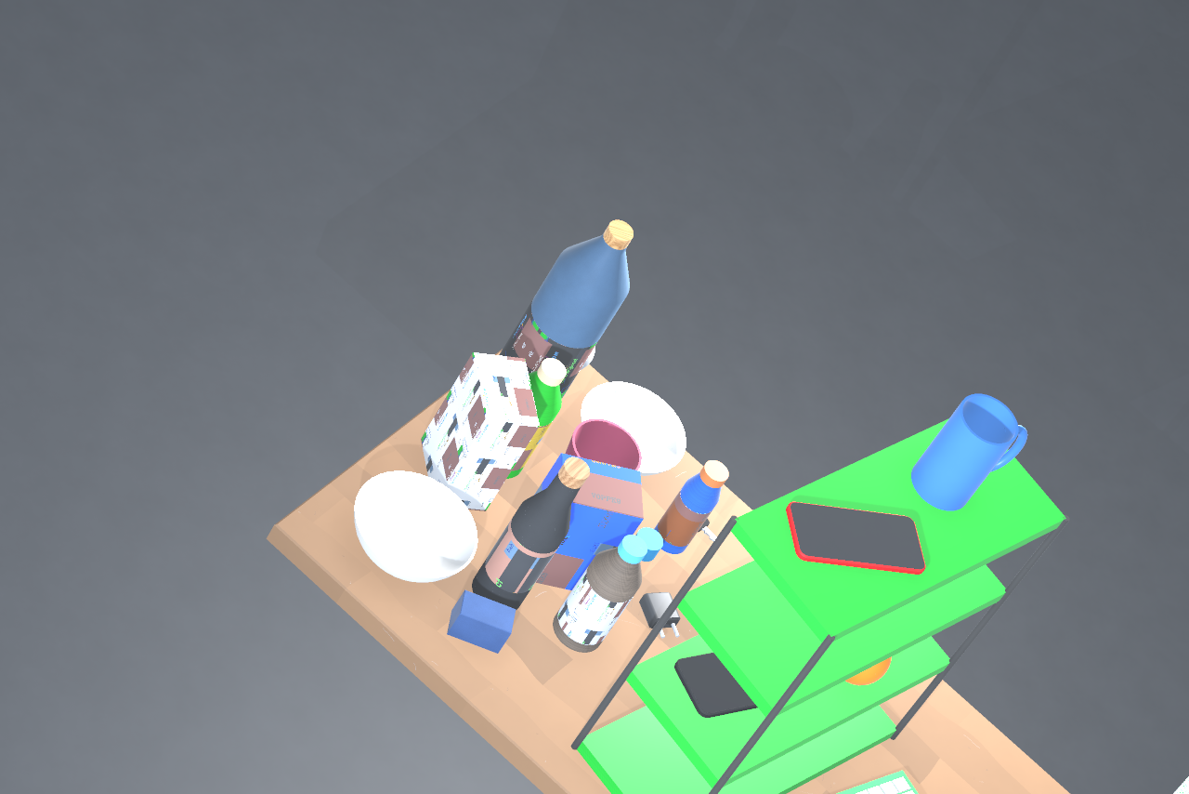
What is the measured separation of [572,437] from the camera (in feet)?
15.454

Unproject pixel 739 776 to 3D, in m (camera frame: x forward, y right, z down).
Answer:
(4.428, 0.154, 0.402)

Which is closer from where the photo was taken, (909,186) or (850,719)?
(850,719)

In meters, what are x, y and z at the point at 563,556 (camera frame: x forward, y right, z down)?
(4.642, -0.035, 0.177)

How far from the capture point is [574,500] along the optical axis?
4.572 meters

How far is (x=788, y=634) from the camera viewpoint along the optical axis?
4378 mm

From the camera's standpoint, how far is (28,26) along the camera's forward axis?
602.3 cm

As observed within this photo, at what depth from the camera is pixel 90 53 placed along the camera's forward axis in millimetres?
6039

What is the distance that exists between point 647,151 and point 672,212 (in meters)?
0.121

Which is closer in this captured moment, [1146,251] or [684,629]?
[684,629]

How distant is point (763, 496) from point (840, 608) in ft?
5.869

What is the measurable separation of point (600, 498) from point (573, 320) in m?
0.216

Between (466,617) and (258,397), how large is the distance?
1267 mm

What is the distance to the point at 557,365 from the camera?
15.303ft

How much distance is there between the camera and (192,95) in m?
6.069

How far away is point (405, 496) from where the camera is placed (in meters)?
4.648

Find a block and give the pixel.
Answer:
(481, 621)

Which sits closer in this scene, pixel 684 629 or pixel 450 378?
pixel 684 629
